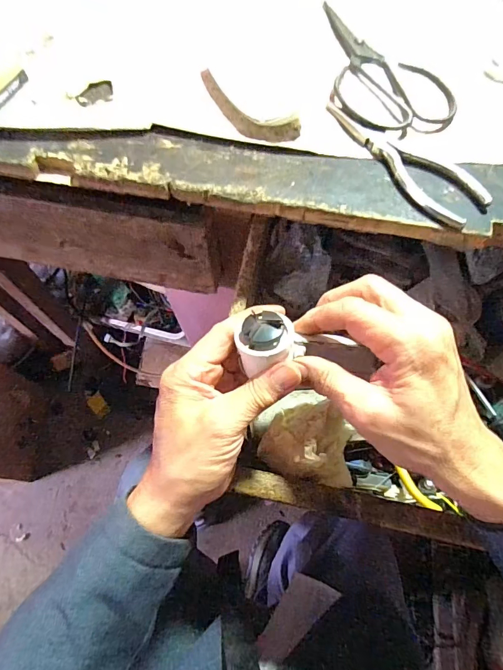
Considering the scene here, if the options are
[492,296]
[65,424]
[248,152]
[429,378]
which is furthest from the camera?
[65,424]

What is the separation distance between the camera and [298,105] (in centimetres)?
33.6

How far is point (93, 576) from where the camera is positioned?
0.244 m

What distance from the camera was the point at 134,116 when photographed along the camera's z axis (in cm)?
33.1

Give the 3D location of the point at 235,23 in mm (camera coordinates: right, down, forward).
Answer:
(-17, -315, 393)

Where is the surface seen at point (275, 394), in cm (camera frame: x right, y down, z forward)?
(1.5, 3.8, 25.0)

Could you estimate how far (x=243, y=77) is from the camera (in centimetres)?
34.5

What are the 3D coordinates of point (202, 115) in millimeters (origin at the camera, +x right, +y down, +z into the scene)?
(-42, -188, 333)

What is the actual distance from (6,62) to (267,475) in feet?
1.337

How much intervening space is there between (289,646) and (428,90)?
56.4 cm

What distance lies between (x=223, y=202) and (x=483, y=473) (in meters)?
0.260

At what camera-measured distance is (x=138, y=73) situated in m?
0.357

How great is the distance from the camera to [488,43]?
1.166 feet

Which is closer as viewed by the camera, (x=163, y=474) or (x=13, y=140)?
(x=163, y=474)

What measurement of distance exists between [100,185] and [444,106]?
298mm

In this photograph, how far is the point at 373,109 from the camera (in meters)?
0.332

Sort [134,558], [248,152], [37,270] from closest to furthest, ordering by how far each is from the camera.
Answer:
[134,558], [248,152], [37,270]

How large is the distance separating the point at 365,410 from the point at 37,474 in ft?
3.397

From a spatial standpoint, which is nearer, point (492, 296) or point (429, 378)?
point (429, 378)

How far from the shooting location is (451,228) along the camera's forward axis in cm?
29.1

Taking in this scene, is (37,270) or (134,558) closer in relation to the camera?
(134,558)

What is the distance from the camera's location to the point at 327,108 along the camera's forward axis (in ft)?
1.095

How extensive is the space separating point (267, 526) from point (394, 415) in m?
0.783
